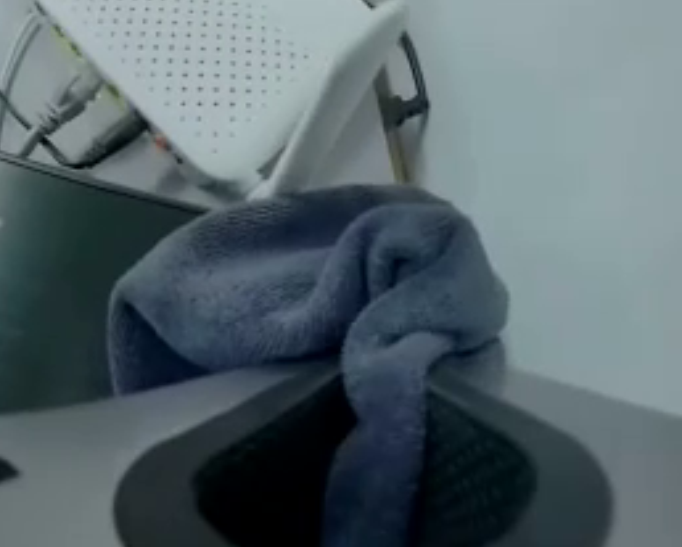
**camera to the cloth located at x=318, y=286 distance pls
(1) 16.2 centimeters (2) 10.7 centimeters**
(2)

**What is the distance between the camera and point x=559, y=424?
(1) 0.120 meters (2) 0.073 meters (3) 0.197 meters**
(2)

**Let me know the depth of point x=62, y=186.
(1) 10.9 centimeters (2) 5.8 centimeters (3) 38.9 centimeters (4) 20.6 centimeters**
(1)

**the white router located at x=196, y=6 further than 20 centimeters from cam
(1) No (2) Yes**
(1)

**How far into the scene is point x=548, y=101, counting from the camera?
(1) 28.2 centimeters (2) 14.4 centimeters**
(2)

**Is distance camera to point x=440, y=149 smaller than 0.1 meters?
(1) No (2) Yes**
(1)

